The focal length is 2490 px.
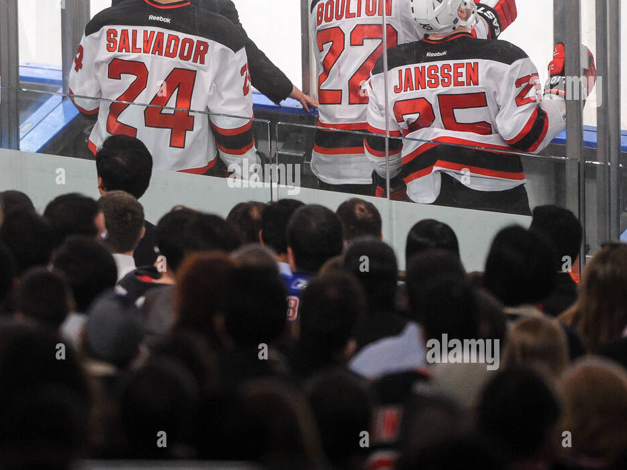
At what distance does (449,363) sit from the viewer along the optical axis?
4963 millimetres

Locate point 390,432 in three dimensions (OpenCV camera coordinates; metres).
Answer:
(0.14, 0.36, 4.50)

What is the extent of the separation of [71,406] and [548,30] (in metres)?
7.20

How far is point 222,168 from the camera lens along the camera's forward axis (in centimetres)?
968

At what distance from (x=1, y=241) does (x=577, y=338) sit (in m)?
1.44

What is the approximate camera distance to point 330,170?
32.7 feet

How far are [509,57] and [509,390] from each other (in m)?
6.15

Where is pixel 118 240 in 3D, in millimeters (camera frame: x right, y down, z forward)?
(-580, 16, 7397)

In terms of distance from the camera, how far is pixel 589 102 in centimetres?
1089

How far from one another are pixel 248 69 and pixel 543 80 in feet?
4.18

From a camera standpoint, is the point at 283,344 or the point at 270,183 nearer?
the point at 283,344

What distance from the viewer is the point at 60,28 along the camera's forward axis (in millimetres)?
11758

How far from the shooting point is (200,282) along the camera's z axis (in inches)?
201

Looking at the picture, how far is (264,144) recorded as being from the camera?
32.0ft

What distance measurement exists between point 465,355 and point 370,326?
47 centimetres

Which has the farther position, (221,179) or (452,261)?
(221,179)

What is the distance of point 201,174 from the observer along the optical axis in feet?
31.8

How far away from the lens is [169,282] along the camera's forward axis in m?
6.58

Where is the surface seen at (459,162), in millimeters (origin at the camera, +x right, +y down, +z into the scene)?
(583, -288, 9933)

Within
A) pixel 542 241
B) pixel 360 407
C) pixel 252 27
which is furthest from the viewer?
pixel 252 27

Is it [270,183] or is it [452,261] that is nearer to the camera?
[452,261]

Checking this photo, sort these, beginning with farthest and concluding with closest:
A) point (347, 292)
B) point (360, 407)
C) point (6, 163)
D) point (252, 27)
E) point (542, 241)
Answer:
point (252, 27)
point (6, 163)
point (542, 241)
point (347, 292)
point (360, 407)

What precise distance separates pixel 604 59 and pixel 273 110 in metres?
1.59
